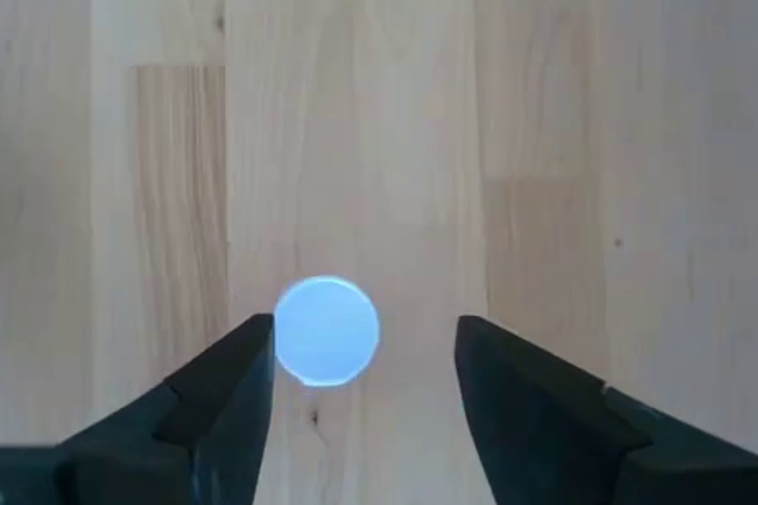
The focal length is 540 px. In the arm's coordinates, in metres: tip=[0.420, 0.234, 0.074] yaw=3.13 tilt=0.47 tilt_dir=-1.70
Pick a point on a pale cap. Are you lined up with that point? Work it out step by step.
Pale cap: at (326, 331)
Where the gripper would land: (353, 340)
Offset right in the image ≈ -0.006 m
Offset up in the image ≈ 0.002 m
Image right, in the arm's axes = (cos(yaw), sin(yaw)) = (cos(3.13), sin(3.13)) = (-1.000, 0.012)
Image up, in the arm's axes = (-sin(yaw), cos(yaw)) = (-0.012, -1.000)
Move = offset right × image right + offset up × image up = -0.006 × (-1.000, 0.012) + 0.002 × (-0.012, -1.000) = (0.006, -0.002) m
New position = tip + move = (0.420, 0.234) + (0.006, -0.002) = (0.426, 0.232) m
Length of the move = √(0.006² + (-0.002)²) = 0.006 m
Lined up (within 0.02 m)? 0.006 < 0.02, so yes
